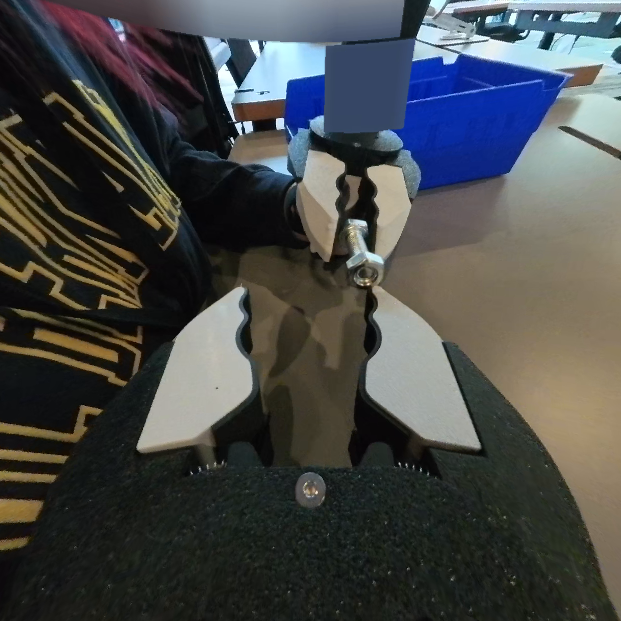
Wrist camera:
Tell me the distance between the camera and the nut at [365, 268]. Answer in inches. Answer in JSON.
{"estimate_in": 5.0}
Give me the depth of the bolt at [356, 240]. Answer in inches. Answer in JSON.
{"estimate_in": 5.3}
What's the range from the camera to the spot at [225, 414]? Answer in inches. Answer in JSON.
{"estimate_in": 2.6}
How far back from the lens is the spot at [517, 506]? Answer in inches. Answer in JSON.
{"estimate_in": 1.9}
